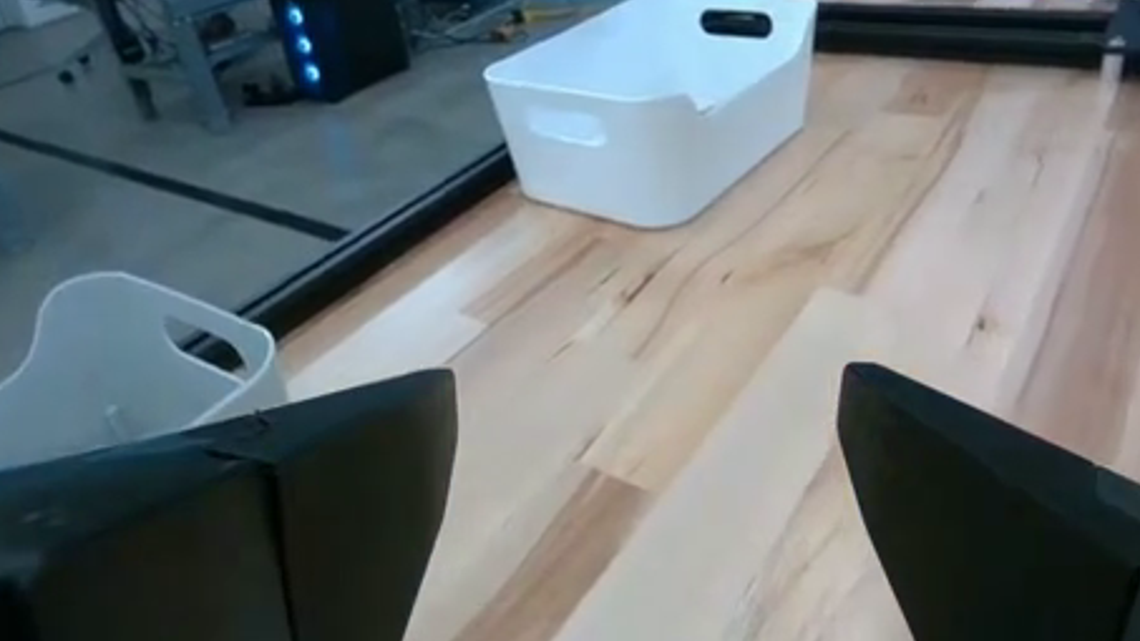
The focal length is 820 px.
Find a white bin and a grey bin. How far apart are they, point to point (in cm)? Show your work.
White bin: at (653, 99), depth ≈ 41.7 cm
Grey bin: at (109, 368), depth ≈ 33.9 cm
Difference across the image ≈ 26.8 cm
Depth difference = 41.7 - 33.9 = 7.8 cm
Distance = √(difference across the image² + depth difference²) = √(26.8² + 7.8²) = 27.9 cm
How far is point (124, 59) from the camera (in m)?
3.342
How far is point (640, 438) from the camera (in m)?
0.323
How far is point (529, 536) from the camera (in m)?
0.290
